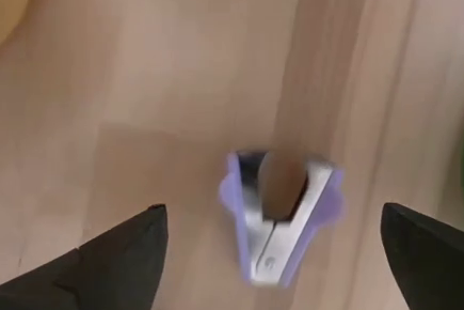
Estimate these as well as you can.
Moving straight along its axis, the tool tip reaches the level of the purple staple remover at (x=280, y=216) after 3.2 centimetres.
